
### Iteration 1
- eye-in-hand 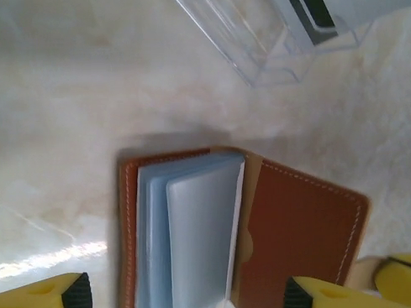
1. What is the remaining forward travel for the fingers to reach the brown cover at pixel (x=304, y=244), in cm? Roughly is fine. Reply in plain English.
It's 6 centimetres.

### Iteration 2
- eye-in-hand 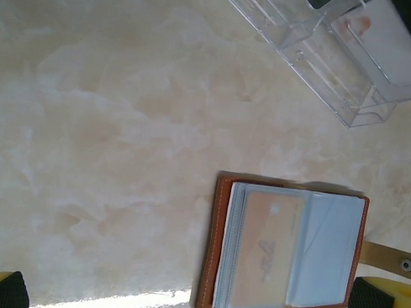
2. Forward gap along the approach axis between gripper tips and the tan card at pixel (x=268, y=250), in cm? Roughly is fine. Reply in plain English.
Roughly 13 centimetres.

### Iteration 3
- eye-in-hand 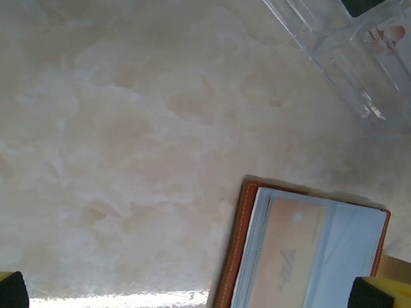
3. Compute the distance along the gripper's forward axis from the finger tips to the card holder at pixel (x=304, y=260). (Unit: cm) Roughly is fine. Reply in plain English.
13 centimetres from the fingertips.

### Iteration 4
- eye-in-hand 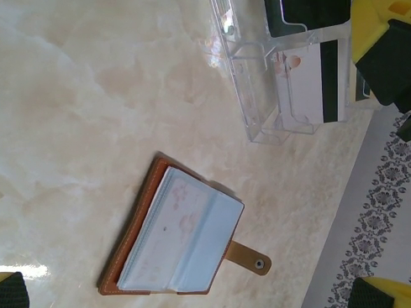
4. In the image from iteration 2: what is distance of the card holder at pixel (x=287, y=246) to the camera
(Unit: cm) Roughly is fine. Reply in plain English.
It's about 26 centimetres away.
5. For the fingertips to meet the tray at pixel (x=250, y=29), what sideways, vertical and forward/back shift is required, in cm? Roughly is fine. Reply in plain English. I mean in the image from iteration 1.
4 centimetres to the right, 6 centimetres up and 13 centimetres forward to get there.
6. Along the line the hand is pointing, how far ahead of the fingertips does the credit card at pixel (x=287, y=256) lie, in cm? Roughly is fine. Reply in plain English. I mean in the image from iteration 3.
Approximately 12 centimetres.
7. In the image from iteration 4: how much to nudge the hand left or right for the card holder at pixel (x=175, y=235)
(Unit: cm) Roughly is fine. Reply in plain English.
Something like 1 centimetre to the left.
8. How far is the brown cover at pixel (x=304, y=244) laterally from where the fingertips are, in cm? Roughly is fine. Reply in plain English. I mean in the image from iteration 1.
6 centimetres to the right, roughly.
